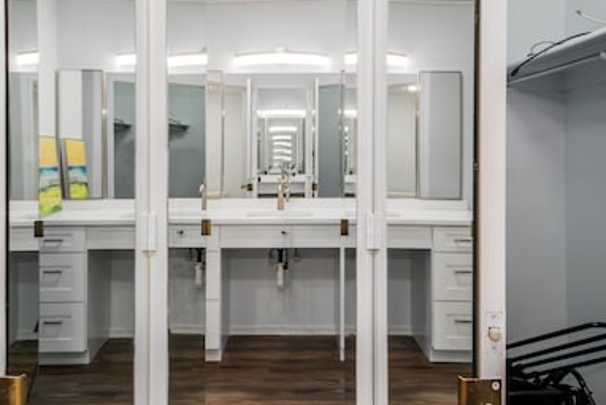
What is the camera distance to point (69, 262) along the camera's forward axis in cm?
100

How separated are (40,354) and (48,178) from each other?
35cm

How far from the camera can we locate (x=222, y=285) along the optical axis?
3.40m

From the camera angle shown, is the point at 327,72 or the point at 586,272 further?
the point at 327,72

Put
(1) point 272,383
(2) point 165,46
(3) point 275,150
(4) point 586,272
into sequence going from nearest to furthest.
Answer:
(2) point 165,46 < (4) point 586,272 < (1) point 272,383 < (3) point 275,150

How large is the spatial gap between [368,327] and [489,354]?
89cm

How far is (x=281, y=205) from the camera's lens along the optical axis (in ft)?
10.9

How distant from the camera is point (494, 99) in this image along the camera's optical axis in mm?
706

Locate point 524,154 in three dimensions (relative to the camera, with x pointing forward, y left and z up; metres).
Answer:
(2.37, -1.15, 0.26)

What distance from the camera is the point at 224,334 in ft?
10.9

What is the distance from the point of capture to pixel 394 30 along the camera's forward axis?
132 cm

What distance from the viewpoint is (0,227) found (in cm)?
72

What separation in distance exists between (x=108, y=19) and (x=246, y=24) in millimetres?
2158

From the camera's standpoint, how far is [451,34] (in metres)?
0.99

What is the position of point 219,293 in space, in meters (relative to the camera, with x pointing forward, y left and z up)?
(3.02, 0.56, -0.59)

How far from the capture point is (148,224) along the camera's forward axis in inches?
55.4

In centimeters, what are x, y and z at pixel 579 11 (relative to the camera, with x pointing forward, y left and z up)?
(207, -129, 90)

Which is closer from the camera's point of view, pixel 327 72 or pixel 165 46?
pixel 165 46

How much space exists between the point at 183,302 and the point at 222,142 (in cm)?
156

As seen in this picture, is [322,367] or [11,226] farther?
[322,367]

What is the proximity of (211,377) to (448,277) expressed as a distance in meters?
2.05

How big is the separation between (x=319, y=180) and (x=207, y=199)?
855mm

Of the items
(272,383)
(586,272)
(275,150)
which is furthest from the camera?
(275,150)
